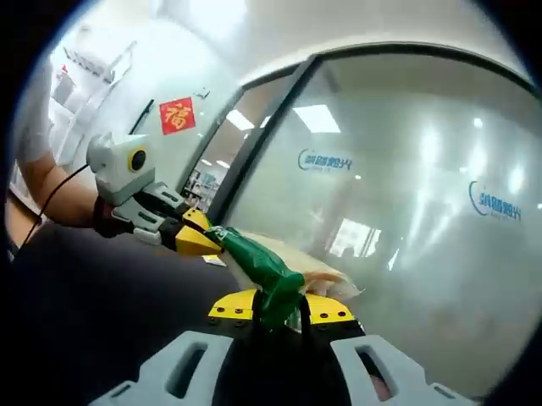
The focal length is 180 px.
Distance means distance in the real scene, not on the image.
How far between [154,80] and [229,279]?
1920 mm

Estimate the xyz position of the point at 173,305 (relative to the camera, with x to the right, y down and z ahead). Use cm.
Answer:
(-20.7, 19.2, 26.6)

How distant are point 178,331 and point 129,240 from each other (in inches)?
13.13

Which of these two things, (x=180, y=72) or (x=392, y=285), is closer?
(x=392, y=285)

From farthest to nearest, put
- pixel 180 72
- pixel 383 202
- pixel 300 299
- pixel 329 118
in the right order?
pixel 180 72 → pixel 329 118 → pixel 383 202 → pixel 300 299

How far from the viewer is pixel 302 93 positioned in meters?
0.93

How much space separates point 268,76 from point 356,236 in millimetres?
1670

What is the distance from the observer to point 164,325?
20.3cm

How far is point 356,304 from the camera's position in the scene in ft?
1.30

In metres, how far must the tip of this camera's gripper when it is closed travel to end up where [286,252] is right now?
0.02

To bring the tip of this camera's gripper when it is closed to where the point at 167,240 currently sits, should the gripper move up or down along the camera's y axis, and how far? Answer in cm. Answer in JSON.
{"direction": "up", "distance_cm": 2.3}

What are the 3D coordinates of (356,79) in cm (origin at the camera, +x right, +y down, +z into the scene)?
(41.1, -68.1, 70.9)

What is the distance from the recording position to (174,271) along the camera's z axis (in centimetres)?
40.2

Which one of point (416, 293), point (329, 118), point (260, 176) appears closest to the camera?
point (416, 293)

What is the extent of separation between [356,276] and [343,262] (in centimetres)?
5.7

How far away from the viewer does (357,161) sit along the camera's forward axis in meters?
0.56

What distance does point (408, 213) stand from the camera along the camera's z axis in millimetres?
399

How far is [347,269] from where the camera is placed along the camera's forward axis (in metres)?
0.45

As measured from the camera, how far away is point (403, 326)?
0.960ft

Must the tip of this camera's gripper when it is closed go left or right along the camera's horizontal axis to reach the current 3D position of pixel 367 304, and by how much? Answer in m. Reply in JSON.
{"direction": "right", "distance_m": 0.221}

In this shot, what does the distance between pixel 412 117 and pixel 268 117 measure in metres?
0.75

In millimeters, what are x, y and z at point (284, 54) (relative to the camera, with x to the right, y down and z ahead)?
(50, -1488, 1265)

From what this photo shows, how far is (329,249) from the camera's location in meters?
0.51

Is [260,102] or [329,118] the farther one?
[260,102]

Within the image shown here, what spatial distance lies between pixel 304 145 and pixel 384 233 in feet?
1.63

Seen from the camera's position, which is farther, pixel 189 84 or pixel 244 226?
pixel 189 84

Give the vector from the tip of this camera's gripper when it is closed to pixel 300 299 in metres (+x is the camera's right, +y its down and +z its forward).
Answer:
(0.002, 0.002, -0.028)
